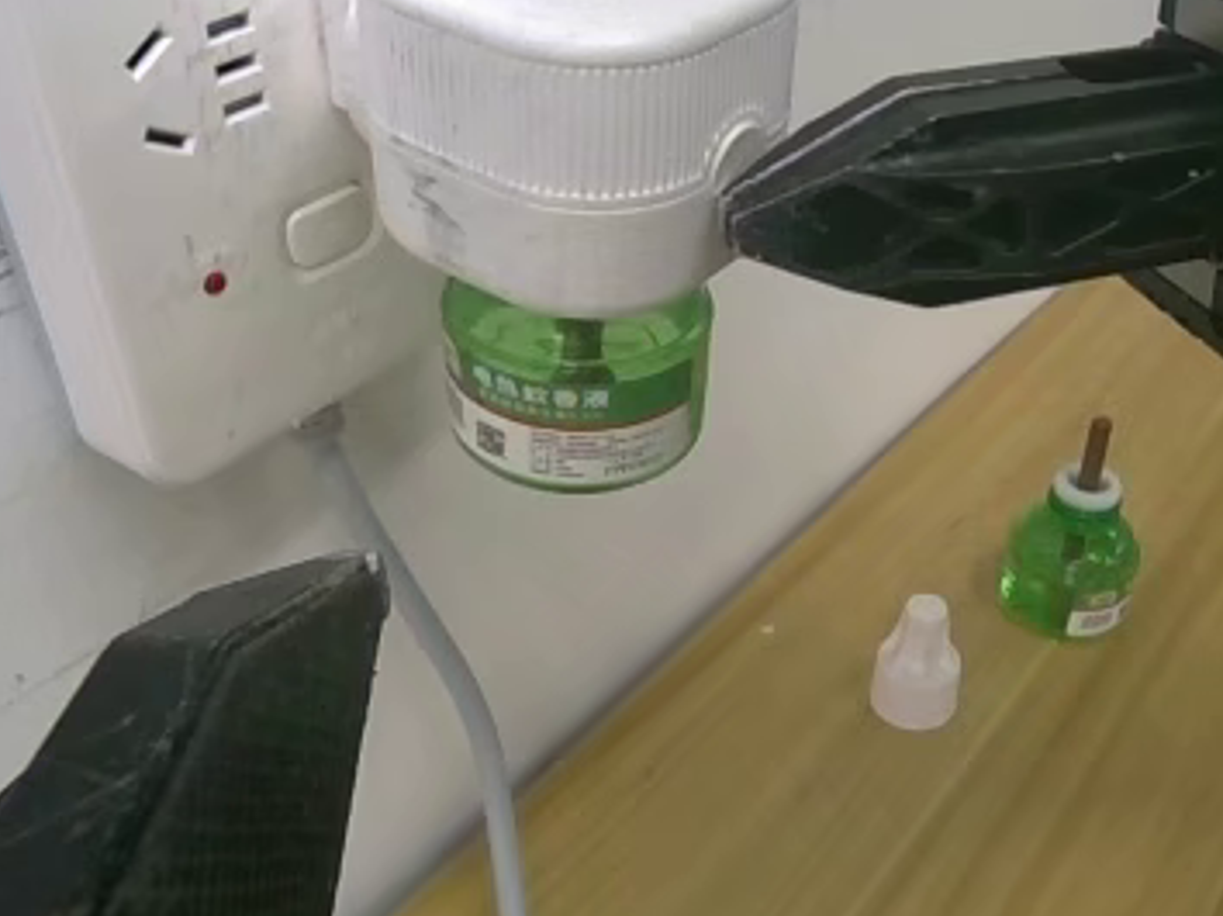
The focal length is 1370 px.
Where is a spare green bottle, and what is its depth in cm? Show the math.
Pixel: (1069, 551)
Edges: (1028, 510), (1139, 547)
Size in pixels = sqrt((1139 - 1028)**2 + (547 - 510)**2) = 117 px
Real size ~ 3.8 cm
Distance from the camera = focal length * real size / size in pixels = 1370 * 3.8 / 117 = 44.5 cm
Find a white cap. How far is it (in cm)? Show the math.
Pixel: (920, 668)
Edges: (915, 596), (915, 731)
Size in pixels = 731 - 596 = 135 px
Real size ~ 4.2 cm
Distance from the camera = focal length * real size / size in pixels = 1370 * 4.2 / 135 = 42.6 cm
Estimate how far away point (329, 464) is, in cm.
28.6
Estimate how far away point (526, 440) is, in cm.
21.2
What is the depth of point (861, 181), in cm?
17.6
